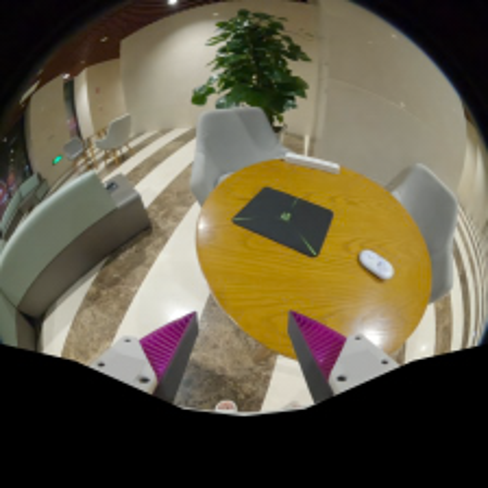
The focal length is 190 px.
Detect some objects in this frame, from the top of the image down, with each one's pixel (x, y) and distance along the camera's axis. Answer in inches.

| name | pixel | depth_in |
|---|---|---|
| gray chair | [116, 138] | 85.3 |
| gray chair | [229, 140] | 46.1 |
| black mouse pad | [301, 225] | 19.9 |

